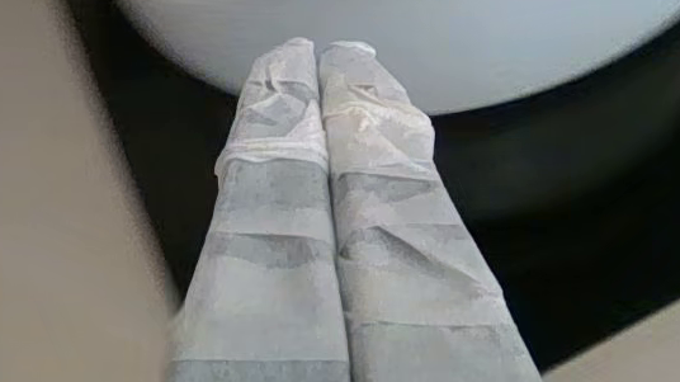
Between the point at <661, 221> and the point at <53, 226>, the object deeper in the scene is the point at <53, 226>.
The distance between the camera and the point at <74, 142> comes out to 377 millimetres.
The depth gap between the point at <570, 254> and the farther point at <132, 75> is 72 millimetres.
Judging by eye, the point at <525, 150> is 329 millimetres from the camera.
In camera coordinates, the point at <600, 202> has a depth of 317 millimetres.
